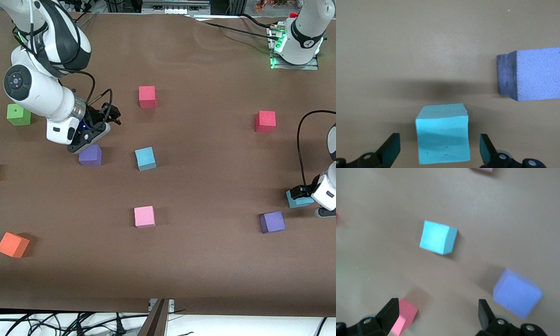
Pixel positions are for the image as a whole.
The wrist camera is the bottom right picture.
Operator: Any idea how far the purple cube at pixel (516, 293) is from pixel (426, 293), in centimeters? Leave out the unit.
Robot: 23.4
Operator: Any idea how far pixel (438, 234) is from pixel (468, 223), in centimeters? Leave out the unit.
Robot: 8.4
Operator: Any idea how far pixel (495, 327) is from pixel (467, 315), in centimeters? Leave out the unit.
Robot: 26.5
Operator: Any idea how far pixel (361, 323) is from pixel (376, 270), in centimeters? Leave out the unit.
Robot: 37.9
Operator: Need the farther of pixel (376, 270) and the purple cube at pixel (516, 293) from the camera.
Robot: pixel (376, 270)
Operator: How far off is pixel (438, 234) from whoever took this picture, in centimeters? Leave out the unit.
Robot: 28.6
